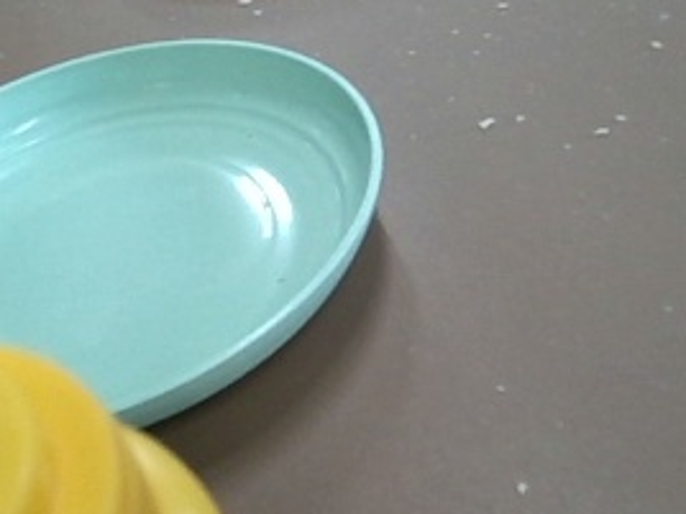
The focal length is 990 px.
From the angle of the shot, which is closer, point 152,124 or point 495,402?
point 495,402

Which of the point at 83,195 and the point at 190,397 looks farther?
the point at 83,195

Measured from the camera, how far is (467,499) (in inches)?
9.41

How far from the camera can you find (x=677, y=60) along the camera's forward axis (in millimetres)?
368

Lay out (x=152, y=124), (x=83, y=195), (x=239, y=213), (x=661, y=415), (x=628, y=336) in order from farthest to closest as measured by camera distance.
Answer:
(x=152, y=124) > (x=83, y=195) > (x=239, y=213) > (x=628, y=336) > (x=661, y=415)

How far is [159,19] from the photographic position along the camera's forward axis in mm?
474

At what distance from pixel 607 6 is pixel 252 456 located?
9.53 inches

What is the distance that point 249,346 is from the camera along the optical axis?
25.5 centimetres

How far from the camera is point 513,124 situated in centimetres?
35.6

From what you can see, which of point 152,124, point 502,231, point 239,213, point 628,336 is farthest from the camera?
point 152,124

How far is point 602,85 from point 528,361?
13.4 centimetres

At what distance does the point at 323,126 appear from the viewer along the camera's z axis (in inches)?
13.65

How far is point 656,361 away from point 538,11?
195mm

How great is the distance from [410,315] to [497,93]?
117 millimetres

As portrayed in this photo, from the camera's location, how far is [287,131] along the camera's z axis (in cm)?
35.6

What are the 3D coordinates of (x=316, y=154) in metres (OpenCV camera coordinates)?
(-0.010, -0.034, 0.342)

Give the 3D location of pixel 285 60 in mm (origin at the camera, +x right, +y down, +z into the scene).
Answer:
(-21, -69, 363)

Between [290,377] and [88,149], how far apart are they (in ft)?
0.502

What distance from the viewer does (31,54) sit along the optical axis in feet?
1.548

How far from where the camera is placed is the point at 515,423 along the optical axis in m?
0.254

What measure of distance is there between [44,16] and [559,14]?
25.3 cm

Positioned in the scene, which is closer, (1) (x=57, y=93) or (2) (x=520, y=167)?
(2) (x=520, y=167)

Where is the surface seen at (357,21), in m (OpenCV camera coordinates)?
(0.005, -0.098, 0.435)
